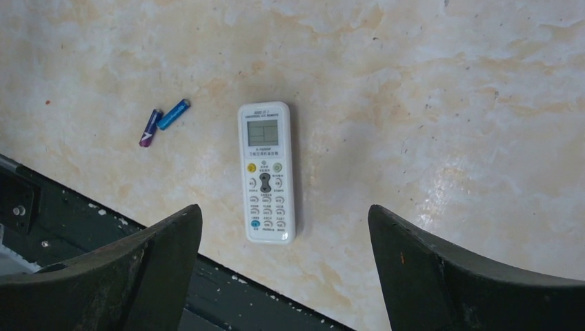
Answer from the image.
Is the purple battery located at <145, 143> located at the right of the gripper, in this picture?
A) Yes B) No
B)
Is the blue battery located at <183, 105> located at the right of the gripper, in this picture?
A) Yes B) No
B)
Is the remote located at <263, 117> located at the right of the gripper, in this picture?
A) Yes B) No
B)
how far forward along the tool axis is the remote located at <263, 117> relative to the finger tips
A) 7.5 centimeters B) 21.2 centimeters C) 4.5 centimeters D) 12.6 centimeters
D)
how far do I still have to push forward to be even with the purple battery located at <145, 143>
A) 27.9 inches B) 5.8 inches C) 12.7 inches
B)
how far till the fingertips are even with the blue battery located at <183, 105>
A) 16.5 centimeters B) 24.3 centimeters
A)
